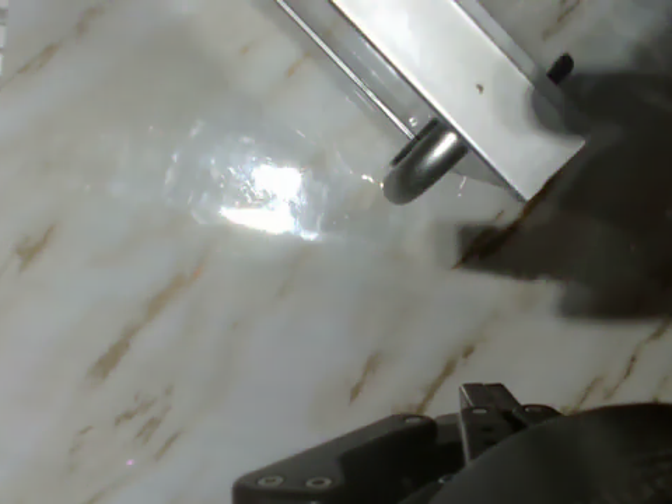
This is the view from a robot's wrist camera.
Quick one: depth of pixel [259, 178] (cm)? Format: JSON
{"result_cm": 45.1}
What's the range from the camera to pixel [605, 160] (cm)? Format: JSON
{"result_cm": 43.4}
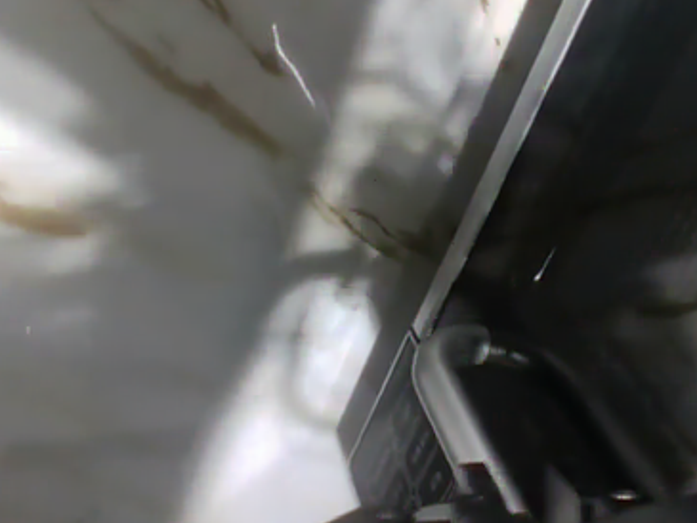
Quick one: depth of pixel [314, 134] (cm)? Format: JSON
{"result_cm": 32.2}
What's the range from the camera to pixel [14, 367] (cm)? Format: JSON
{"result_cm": 35.0}
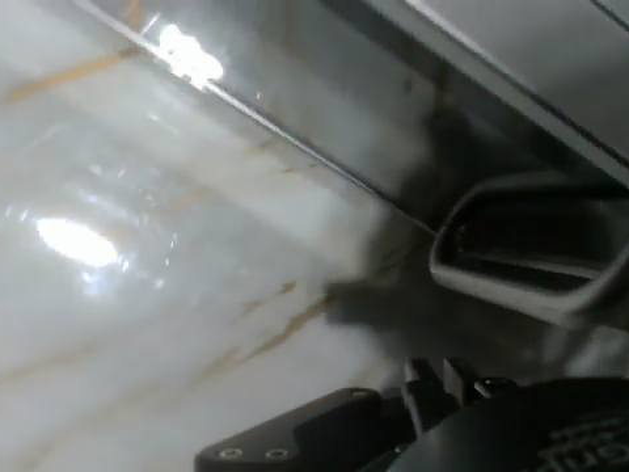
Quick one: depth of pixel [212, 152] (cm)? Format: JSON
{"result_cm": 38.1}
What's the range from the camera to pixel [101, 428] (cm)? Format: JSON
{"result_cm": 37.5}
